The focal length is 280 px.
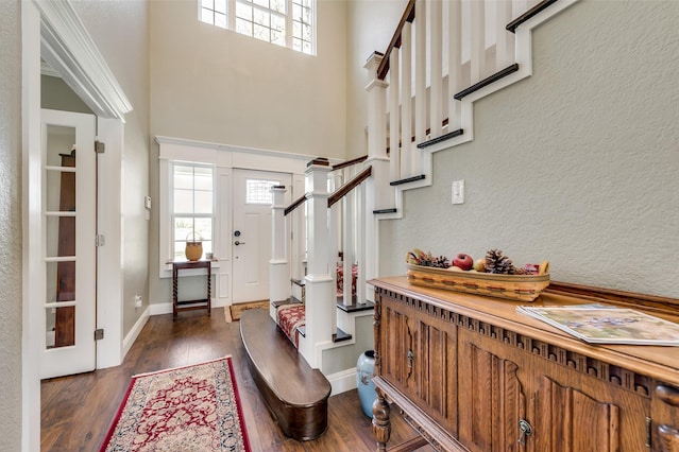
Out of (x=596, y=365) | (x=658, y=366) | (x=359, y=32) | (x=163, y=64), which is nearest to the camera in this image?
(x=658, y=366)

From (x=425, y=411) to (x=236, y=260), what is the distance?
11.7 feet

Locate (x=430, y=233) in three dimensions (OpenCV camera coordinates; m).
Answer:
(0.52, 0.05, 1.63)

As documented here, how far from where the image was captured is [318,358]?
1826mm

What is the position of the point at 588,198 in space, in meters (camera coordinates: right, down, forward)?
(0.88, -0.10, 1.00)

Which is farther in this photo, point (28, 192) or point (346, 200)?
point (346, 200)

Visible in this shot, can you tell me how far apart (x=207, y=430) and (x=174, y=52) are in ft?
14.2

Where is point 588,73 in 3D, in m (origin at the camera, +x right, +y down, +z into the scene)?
(0.88, -0.54, 1.01)

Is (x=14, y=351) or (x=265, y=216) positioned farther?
(x=265, y=216)

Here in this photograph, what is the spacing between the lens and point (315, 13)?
476 cm

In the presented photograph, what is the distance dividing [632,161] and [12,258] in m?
2.13

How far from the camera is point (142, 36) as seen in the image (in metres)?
3.28

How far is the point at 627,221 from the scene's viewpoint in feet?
3.00

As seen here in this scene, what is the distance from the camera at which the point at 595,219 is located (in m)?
0.99

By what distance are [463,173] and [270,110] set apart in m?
3.64

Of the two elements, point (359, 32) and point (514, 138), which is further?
point (359, 32)

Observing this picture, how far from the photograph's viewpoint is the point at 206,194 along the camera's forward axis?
3.94 meters

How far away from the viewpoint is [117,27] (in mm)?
2344

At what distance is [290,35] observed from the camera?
15.1ft

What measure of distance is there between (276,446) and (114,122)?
2.59 metres

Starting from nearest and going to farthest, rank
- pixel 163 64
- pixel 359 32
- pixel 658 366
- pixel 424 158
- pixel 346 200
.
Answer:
pixel 658 366, pixel 424 158, pixel 346 200, pixel 163 64, pixel 359 32

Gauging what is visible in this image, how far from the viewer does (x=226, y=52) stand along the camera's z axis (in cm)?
408

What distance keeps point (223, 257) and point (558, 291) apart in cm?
379
